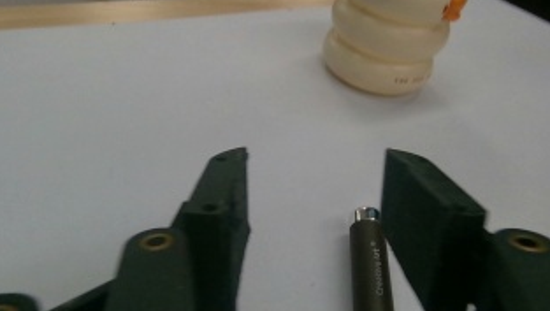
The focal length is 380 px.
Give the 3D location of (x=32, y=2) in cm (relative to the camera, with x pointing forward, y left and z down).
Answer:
(188.1, 117.6, -74.0)

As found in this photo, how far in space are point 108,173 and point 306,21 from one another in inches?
11.95

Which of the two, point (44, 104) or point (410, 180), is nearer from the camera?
point (410, 180)

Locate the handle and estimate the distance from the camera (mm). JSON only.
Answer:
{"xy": [369, 297], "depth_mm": 177}

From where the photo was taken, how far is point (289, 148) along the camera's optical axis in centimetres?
27.5

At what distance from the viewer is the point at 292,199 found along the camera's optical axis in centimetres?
23.9

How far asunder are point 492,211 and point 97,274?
0.812ft

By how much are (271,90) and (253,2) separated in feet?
0.775

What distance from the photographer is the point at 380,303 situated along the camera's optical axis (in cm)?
17.5

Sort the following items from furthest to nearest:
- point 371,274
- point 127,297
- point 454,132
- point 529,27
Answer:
point 529,27, point 454,132, point 371,274, point 127,297

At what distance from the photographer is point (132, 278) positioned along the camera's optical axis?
6.2cm

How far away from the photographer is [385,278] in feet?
0.609

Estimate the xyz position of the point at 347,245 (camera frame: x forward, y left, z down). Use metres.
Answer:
(0.218, -0.042, 0.052)

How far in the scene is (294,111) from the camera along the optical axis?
0.310m

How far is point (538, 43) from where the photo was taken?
0.508 m

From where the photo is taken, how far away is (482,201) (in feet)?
0.865

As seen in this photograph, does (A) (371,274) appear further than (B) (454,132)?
No

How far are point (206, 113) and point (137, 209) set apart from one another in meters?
0.102
